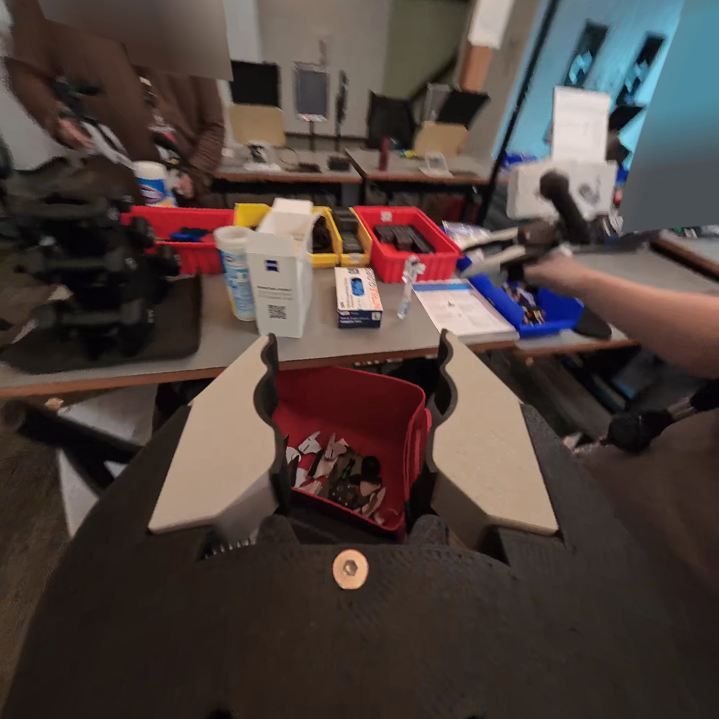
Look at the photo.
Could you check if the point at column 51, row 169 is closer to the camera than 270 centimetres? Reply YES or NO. NO
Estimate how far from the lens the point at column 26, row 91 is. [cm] 86.5 centimetres
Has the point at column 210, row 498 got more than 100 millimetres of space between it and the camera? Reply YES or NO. NO
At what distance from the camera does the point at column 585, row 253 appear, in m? 1.440 metres
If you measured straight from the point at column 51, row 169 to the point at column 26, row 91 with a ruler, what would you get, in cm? 432.3 centimetres
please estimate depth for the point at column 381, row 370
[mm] 1335 millimetres
